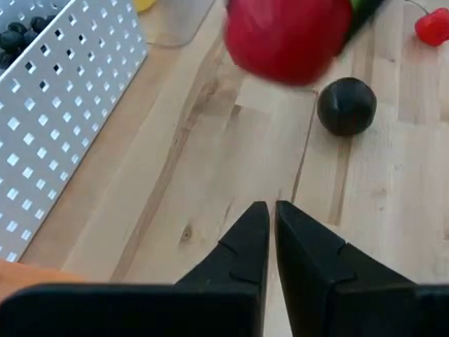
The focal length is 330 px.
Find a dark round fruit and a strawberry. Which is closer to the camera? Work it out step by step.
Dark round fruit: pixel (346, 100), depth ≈ 31.1 cm
Strawberry: pixel (289, 18), depth ≈ 14.8 cm
Compare the depths: 14.8 < 31.1
Closer: strawberry
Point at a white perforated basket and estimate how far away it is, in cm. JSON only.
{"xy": [5, 126], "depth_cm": 24.0}
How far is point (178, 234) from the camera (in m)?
0.29
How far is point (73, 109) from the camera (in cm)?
30.6
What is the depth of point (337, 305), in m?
0.06
